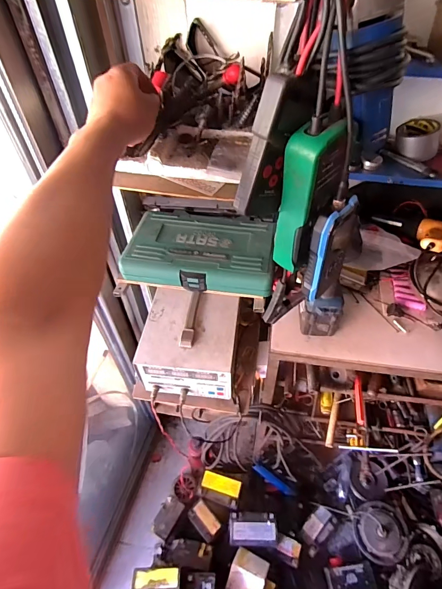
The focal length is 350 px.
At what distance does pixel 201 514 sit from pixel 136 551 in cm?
35.5

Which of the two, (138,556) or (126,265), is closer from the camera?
(126,265)

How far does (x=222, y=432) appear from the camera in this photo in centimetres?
104.8

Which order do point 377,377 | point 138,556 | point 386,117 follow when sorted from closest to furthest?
point 386,117
point 377,377
point 138,556

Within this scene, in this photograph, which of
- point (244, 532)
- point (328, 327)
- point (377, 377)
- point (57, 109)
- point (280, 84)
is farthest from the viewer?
point (244, 532)

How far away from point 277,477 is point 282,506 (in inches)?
3.53

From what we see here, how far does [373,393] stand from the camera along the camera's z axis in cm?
84.4

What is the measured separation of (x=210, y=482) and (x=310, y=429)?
0.383m

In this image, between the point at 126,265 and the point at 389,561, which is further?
the point at 389,561

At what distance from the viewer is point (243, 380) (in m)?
0.846

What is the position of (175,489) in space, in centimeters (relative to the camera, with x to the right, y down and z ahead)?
(-17.1, 75.0, 137.8)

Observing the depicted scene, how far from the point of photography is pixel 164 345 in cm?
74.4

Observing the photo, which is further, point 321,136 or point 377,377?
point 377,377

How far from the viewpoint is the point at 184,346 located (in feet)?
2.430

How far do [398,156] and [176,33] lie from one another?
541 mm

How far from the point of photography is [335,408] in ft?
3.312

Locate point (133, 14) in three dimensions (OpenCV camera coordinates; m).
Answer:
(-0.140, -0.453, 0.546)

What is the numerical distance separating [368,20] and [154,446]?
1553 millimetres

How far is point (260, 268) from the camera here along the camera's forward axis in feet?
2.024

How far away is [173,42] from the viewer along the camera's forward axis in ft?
1.841

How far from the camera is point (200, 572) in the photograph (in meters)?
1.024

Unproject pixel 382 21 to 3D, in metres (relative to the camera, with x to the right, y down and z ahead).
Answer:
(0.152, -0.257, 0.307)

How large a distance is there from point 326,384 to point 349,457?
0.696 metres
